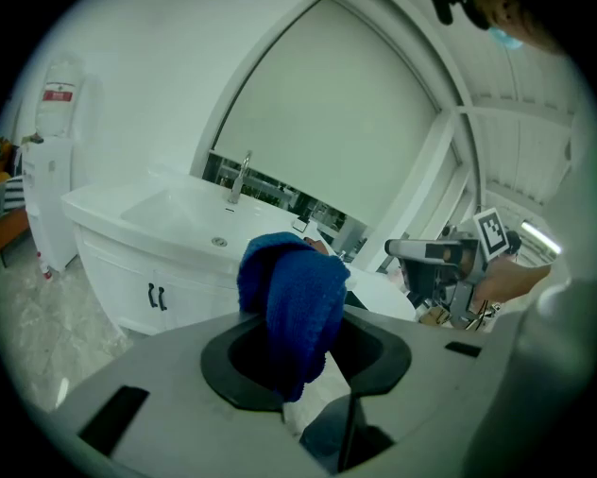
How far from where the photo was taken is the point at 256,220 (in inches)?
27.45

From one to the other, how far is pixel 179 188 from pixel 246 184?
0.882 m

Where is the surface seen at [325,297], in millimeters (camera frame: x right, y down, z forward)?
(14, 30, 70)

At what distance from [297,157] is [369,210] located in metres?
0.811

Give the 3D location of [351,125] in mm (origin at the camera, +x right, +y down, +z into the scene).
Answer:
(376, -812, 817)

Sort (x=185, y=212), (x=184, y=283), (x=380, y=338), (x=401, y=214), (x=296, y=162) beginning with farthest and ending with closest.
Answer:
(x=401, y=214) → (x=296, y=162) → (x=185, y=212) → (x=184, y=283) → (x=380, y=338)

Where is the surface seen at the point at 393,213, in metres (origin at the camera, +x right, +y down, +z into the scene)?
(0.951, -0.252, 1.260)

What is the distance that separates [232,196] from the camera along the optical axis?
604 millimetres

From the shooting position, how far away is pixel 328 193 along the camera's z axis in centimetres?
103.3

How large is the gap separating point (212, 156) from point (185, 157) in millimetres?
273

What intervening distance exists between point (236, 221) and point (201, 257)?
37.1 centimetres

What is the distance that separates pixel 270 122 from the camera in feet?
2.319

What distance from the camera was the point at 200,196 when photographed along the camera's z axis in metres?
0.575

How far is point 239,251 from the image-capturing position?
0.611m

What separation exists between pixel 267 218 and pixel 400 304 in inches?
57.75

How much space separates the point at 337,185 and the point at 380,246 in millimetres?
783

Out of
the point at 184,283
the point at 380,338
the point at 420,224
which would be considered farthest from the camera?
the point at 420,224

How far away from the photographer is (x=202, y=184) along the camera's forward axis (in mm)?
609

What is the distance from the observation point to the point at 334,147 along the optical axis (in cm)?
87.8

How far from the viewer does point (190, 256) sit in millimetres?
295

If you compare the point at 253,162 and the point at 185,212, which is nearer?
the point at 185,212

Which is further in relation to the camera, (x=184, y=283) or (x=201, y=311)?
(x=201, y=311)

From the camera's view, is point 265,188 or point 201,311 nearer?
point 201,311
